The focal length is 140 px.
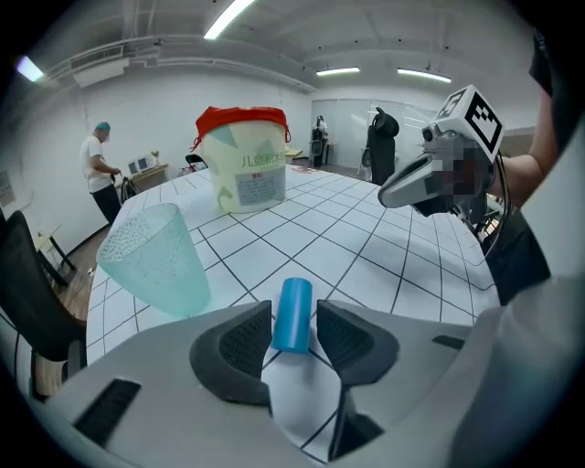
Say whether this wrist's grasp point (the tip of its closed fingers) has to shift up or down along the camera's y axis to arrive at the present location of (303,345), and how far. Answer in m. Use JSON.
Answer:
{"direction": "down", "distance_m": 0.042}

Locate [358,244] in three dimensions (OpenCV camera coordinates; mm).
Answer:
(103, 17, 207)

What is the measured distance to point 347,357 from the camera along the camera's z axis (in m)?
0.061

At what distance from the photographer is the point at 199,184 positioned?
18.63 inches

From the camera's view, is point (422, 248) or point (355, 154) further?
point (355, 154)

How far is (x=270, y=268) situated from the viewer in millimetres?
171

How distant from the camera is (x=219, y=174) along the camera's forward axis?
0.761 feet

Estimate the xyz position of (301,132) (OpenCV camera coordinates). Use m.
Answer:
(0.279, -3.766, 4.429)

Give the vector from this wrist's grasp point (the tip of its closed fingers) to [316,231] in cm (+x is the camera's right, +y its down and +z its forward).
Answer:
(3.1, -5.7, 12.2)

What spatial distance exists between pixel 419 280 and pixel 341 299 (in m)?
0.124

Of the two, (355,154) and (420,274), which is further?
(355,154)

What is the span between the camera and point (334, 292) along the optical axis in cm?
14.4

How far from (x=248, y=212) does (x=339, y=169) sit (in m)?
4.712

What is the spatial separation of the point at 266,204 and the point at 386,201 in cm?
22.1

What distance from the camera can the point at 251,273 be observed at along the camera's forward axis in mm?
163

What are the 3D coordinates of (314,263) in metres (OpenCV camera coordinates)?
(0.028, 0.039, 0.177)

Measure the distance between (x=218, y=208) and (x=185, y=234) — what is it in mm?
227

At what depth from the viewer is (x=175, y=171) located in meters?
2.321

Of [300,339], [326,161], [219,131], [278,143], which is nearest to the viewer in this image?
[300,339]

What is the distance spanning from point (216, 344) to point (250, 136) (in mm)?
263

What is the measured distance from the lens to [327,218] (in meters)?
0.267

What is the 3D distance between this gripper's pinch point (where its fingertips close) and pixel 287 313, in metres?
0.022

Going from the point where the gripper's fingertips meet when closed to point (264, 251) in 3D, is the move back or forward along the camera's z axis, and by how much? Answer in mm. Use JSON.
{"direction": "forward", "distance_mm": 84}

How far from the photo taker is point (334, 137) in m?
4.214

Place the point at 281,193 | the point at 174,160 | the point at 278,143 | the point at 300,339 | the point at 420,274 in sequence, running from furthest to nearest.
the point at 174,160, the point at 281,193, the point at 278,143, the point at 420,274, the point at 300,339

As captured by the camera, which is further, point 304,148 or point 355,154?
point 304,148

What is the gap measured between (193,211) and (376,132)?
1004 millimetres
